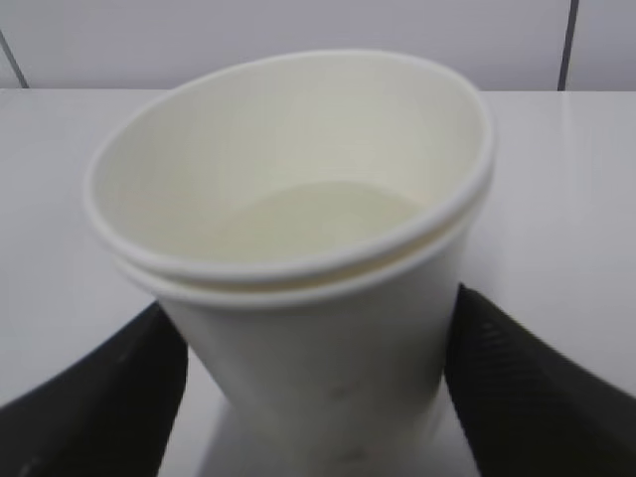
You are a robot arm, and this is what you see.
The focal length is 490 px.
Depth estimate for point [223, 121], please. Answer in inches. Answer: Approximately 4.7 inches.
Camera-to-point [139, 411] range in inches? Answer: Approximately 3.7 inches.
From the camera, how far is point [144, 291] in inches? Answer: Approximately 7.4 inches.
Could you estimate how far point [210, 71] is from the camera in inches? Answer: Approximately 13.8 inches.
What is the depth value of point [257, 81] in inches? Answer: Approximately 4.7 inches.
